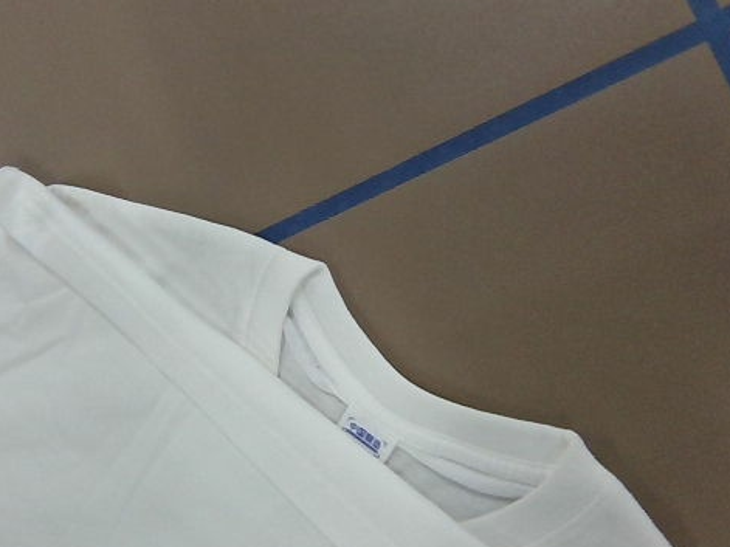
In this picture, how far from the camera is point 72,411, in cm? 40.9 centimetres.
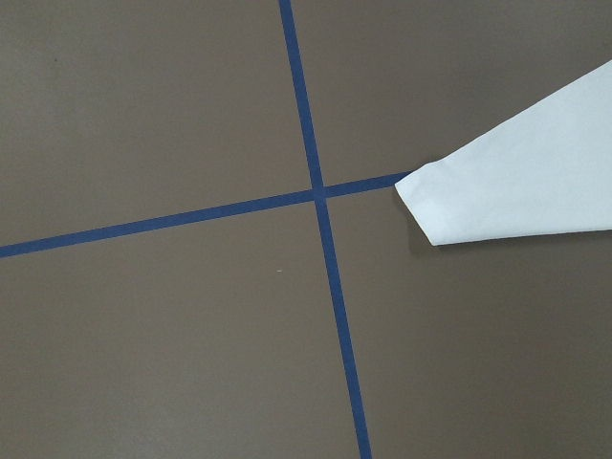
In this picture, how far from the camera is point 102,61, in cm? 39.2 centimetres.
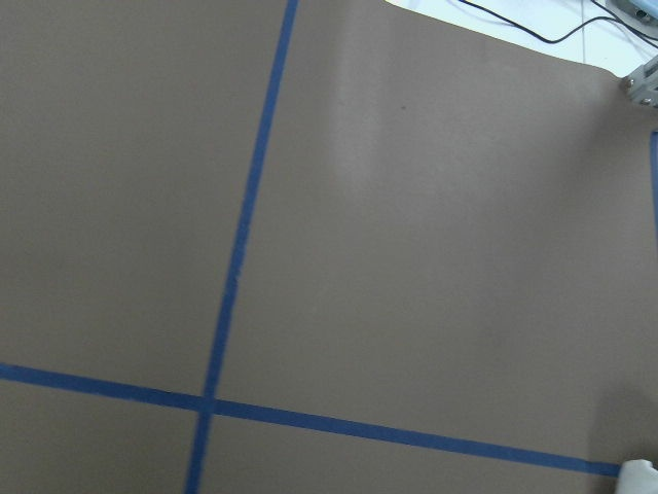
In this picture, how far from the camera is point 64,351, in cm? 32.3 centimetres.
